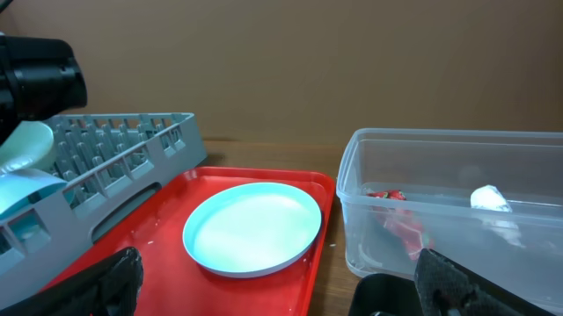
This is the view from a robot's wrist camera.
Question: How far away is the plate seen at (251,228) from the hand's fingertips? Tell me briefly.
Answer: From the end effector fingertips to the plate seen at (251,228) it is 0.309 meters.

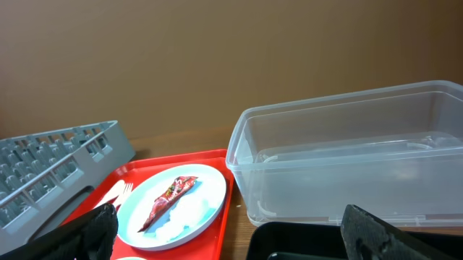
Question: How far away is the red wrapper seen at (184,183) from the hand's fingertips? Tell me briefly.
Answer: From the end effector fingertips to the red wrapper seen at (184,183) it is 0.348 meters.

